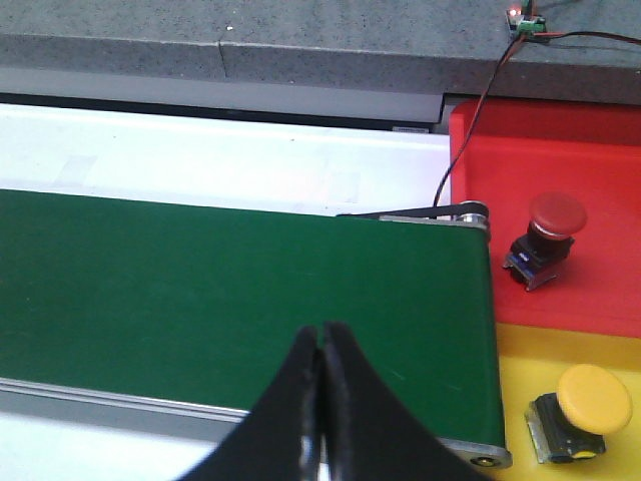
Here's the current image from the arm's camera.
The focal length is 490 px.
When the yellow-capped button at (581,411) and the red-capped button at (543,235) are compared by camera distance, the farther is the red-capped button.
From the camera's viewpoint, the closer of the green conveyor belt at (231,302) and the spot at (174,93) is the green conveyor belt at (231,302).
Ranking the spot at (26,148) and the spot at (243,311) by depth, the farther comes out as the spot at (26,148).
